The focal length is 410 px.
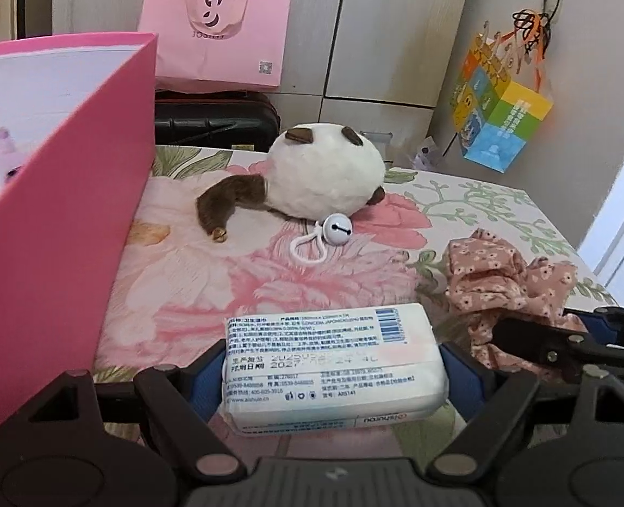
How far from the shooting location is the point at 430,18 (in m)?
0.90

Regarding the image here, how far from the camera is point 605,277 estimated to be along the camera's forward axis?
0.65m

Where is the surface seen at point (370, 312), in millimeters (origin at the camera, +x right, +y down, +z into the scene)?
(21, 21, 144)

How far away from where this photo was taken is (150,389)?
8.6cm

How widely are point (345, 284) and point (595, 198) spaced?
22.44 inches

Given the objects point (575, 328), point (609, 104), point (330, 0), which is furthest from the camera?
point (330, 0)

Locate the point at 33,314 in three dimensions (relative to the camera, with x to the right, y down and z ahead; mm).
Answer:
(-89, 19, 107)

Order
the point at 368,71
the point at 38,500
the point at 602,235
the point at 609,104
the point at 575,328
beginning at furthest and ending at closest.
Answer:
1. the point at 368,71
2. the point at 602,235
3. the point at 609,104
4. the point at 575,328
5. the point at 38,500

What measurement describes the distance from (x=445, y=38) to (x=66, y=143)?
42.58 inches

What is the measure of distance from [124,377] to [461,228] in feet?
0.88

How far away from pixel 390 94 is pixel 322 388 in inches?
41.29

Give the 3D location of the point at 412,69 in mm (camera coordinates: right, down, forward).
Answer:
(268, -498, 996)

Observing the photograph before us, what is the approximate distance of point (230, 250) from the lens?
0.25m

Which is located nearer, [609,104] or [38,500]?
[38,500]

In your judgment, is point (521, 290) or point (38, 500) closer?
point (38, 500)

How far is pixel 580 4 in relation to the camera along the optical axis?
1.759 ft

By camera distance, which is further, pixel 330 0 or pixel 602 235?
pixel 330 0

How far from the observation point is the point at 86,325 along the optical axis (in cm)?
16.1

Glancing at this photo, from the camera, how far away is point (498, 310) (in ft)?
0.58

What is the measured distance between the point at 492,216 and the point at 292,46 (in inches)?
29.31

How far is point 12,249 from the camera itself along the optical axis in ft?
0.30

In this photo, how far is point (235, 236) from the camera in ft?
0.86

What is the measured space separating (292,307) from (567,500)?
7.27 inches
